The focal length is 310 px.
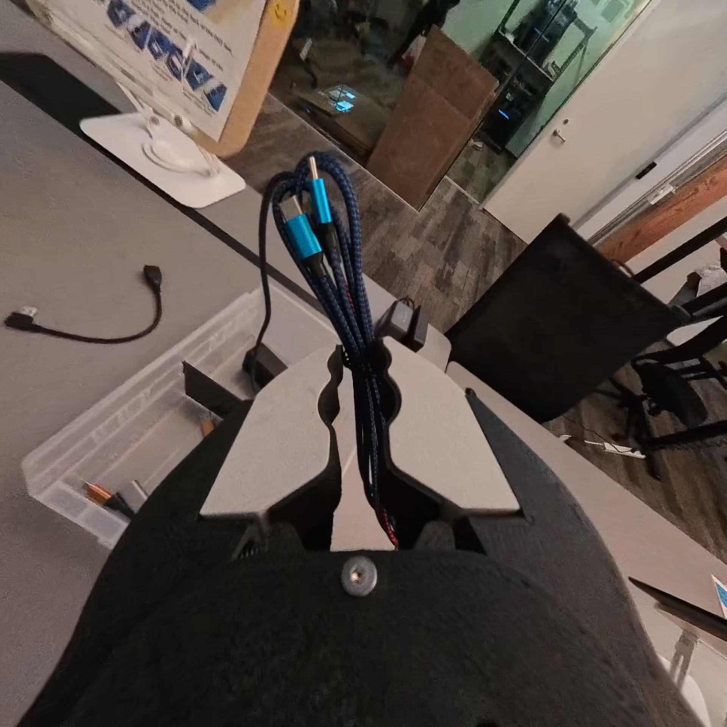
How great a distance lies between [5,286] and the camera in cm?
34.4

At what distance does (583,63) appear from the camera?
4.259 metres

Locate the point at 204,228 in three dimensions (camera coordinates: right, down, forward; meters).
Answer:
(-0.274, -0.233, 0.525)

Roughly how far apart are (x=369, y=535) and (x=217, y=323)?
33.1cm

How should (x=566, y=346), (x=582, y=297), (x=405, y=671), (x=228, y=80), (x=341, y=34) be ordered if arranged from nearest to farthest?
(x=405, y=671) → (x=228, y=80) → (x=582, y=297) → (x=566, y=346) → (x=341, y=34)

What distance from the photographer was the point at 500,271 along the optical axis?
9.525 ft

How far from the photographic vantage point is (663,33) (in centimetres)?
240.4

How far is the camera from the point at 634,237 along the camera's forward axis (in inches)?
85.44

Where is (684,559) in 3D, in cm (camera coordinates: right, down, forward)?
(80.8, 49.4, 76.7)

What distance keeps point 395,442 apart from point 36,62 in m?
0.908

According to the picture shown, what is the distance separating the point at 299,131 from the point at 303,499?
9.939 ft

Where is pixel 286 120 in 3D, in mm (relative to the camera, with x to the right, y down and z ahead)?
(-610, -1917, 2404)

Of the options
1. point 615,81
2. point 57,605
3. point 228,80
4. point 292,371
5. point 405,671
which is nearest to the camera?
point 405,671

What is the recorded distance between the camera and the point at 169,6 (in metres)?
0.376

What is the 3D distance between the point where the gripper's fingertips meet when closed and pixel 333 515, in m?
0.329

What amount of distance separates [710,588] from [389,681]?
123.4 cm

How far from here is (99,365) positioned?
0.350 m

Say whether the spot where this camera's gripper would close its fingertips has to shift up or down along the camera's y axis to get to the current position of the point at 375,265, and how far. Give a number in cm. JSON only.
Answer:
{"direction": "up", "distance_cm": 63.1}

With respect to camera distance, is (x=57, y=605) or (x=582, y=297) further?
(x=582, y=297)

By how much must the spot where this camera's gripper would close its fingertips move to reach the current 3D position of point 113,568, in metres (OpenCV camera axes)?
(-0.044, 0.044, -0.090)

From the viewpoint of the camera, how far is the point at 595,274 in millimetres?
698

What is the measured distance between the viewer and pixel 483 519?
0.062 metres

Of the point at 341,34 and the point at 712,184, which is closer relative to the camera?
the point at 712,184

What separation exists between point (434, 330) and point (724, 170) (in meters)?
2.510

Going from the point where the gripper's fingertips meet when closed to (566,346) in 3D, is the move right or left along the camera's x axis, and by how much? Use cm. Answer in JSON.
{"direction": "right", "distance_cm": 53.3}

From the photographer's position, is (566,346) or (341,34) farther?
(341,34)

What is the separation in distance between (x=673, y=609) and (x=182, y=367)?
74.8 cm
